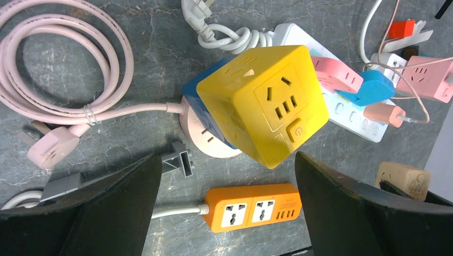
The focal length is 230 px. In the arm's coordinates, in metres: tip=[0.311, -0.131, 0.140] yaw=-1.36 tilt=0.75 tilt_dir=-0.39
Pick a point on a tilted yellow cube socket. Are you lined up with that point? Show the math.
Tilted yellow cube socket: pixel (264, 101)
Where the gripper would land if it went straight down: (173, 116)
Offset right in the picture ≈ 0.016 m
Offset up in the picture ≈ 0.037 m
Picture right, in the arm's axes = (cos(yaw), sin(yaw)) = (cos(-1.36), sin(-1.36)) = (0.209, -0.978)
Picture up, in the arm's axes = (-sin(yaw), cos(yaw)) = (0.978, 0.209)
Move = offset right * picture right + offset up * picture up = 0.016 * (0.209, -0.978) + 0.037 * (0.978, 0.209) = (0.040, -0.008) m
Goal = tip + move = (0.311, -0.131) + (0.040, -0.008) = (0.351, -0.139) m
Length of the move = sqrt(0.040^2 + (-0.008)^2) = 0.041 m
Lined up (within 0.02 m)? 0.041 >= 0.02, so no
